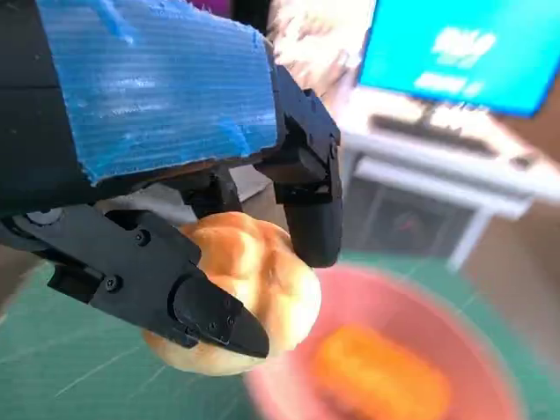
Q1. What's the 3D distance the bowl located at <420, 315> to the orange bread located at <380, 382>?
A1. I get 8.3cm.

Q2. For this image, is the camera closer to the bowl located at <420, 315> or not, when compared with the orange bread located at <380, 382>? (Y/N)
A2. N.

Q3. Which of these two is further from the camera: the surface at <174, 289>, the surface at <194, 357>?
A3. That's the surface at <194, 357>.

